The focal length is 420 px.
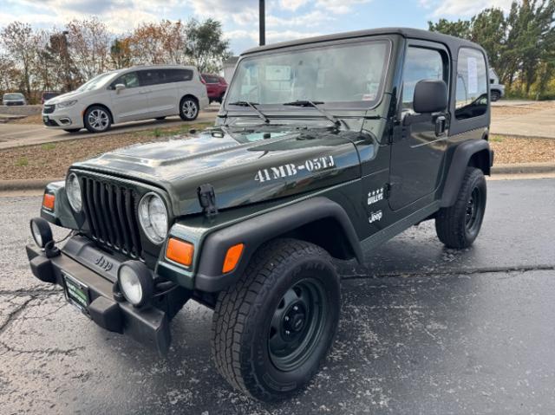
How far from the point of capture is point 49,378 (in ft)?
7.77

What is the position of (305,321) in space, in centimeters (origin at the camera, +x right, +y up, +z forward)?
(16, -63, 230)

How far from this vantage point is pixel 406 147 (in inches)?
114

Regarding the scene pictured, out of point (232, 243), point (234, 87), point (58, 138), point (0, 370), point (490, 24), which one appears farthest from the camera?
point (490, 24)

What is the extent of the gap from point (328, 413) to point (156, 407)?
0.87 metres

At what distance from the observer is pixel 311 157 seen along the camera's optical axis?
2.29 metres

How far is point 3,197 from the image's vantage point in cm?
630

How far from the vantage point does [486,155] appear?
411cm

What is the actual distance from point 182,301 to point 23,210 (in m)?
4.67

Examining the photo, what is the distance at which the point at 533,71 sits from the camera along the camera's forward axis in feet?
125

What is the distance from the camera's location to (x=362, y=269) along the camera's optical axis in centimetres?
372

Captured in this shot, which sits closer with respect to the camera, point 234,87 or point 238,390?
point 238,390

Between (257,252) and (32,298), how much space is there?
2.27 meters

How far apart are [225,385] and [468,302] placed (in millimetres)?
1908

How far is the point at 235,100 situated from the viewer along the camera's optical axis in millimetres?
3420

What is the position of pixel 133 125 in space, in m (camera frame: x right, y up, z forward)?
(-4.27, 2.44, 12.32)

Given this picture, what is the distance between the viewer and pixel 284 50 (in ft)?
10.4

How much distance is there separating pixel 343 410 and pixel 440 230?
7.59 ft

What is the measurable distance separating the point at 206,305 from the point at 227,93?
2.00 metres

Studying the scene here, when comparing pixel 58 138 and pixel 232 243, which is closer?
pixel 232 243

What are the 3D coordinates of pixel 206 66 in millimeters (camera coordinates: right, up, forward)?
(-4931, 9861, 29078)

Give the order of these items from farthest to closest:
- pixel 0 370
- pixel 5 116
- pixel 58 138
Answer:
pixel 5 116, pixel 58 138, pixel 0 370
